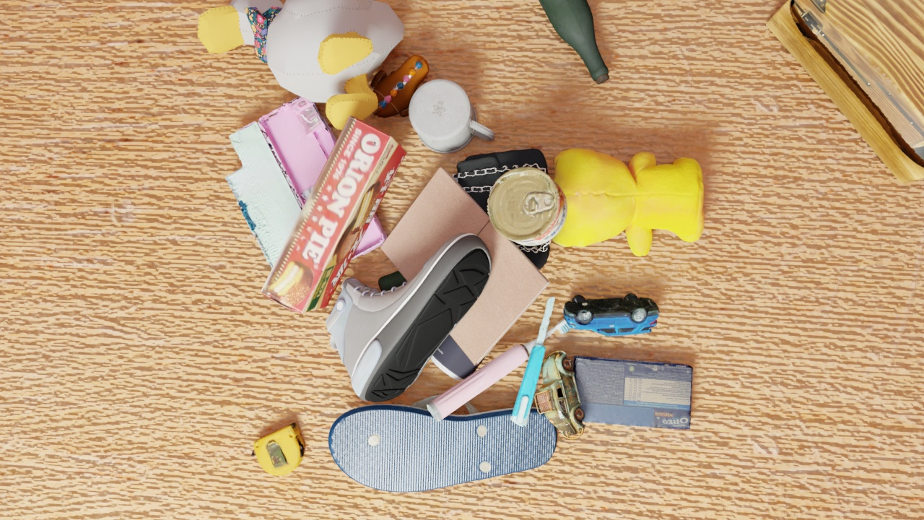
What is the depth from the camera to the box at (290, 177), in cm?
90.0
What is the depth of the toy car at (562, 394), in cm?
84.0
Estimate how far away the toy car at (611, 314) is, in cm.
84.7
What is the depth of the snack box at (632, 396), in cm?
85.5
